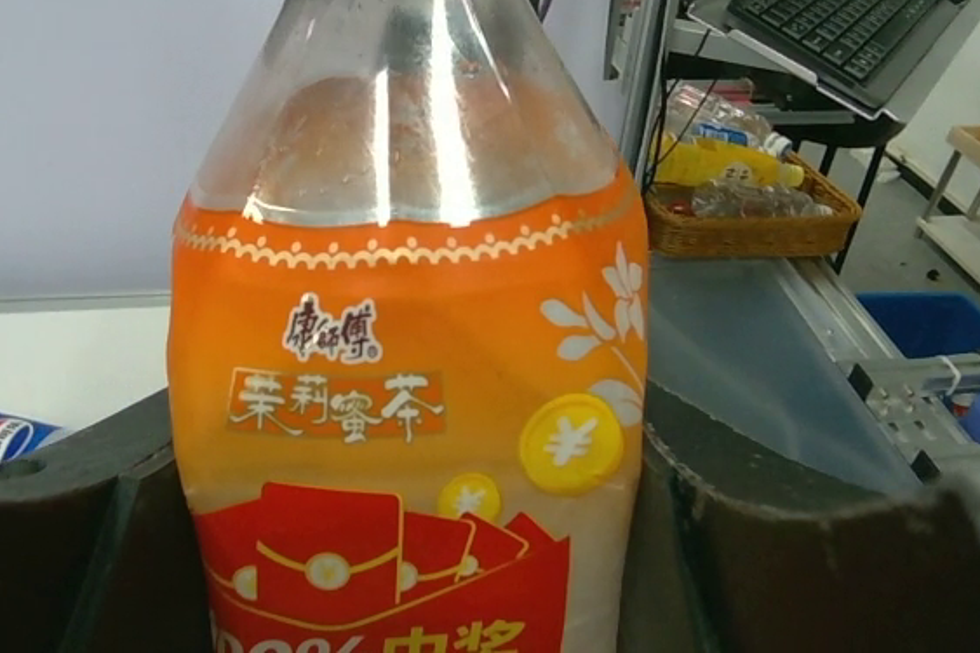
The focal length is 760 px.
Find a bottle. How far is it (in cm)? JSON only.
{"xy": [408, 317], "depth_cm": 7.8}
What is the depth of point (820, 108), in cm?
141.3
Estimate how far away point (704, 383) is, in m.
0.812
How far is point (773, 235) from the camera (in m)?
0.977
